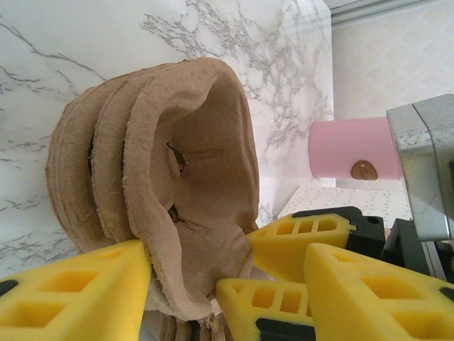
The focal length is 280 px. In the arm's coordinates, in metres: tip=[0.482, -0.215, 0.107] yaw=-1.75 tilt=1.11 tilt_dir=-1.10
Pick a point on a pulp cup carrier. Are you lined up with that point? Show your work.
Pulp cup carrier: pixel (177, 178)
Where the gripper would land if lowered straight down: (187, 248)
Gap right in the picture: about 0.043 m, after correcting for the viewing angle (in raw pixels, the point is left of the landing spot)
Gap up in the picture: about 0.027 m
Picture right, in the arm's axes = (cos(yaw), sin(yaw)) = (cos(-1.75), sin(-1.75)) = (-0.178, -0.984)
Picture up, in the arm's axes = (-sin(yaw), cos(yaw)) = (0.984, -0.178)
Move = gap right * picture right + gap up * picture up = 0.043 * (-0.178, -0.984) + 0.027 * (0.984, -0.178) = (0.019, -0.047) m
Goal = tip + move = (0.482, -0.215) + (0.019, -0.047) = (0.501, -0.262) m
Distance to move = sqrt(0.019^2 + (-0.047)^2) = 0.051 m
Lined up (within 0.02 m)? 0.051 >= 0.02, so no
